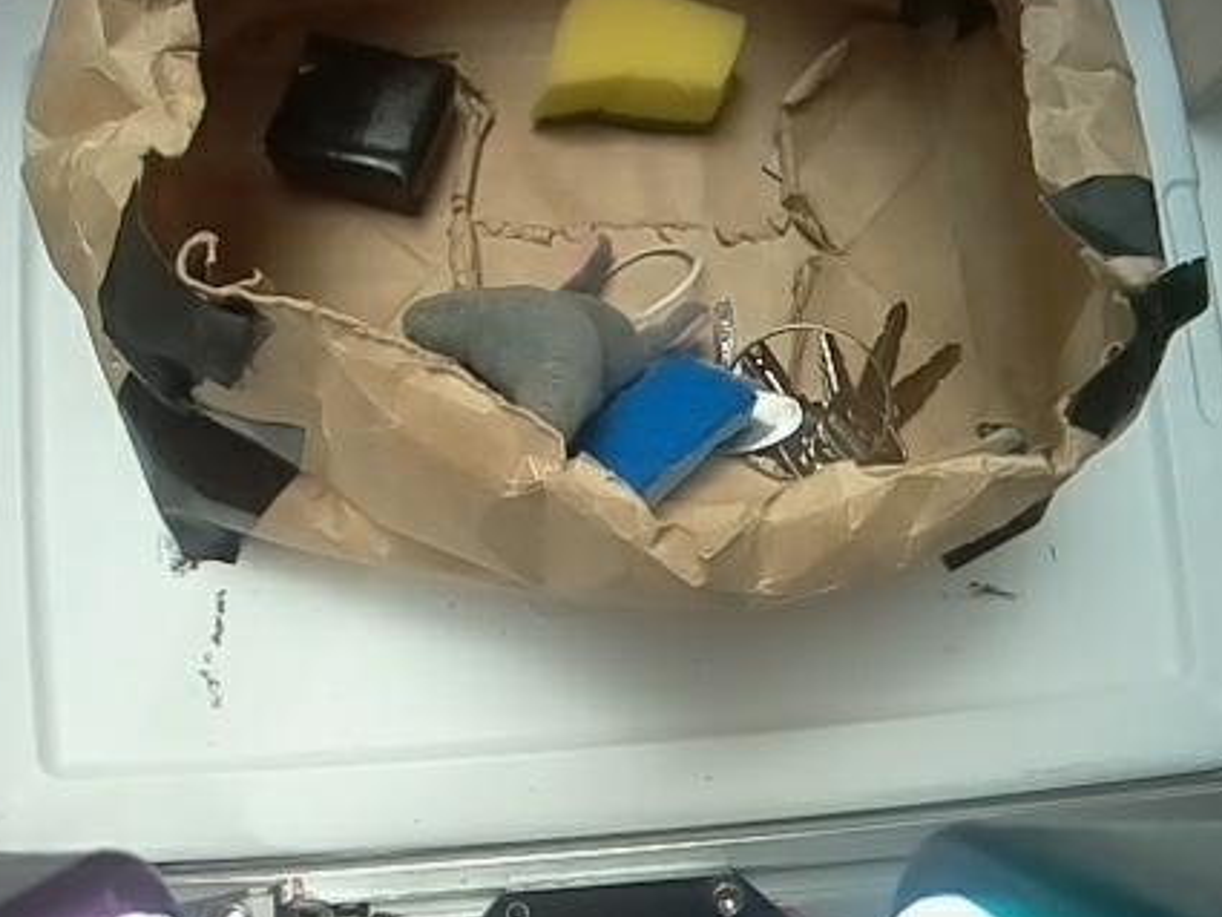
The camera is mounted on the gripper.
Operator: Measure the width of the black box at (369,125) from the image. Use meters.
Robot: ~0.050 m
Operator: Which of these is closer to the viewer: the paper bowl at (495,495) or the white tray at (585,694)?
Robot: the paper bowl
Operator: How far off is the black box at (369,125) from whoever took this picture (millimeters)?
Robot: ~284 mm
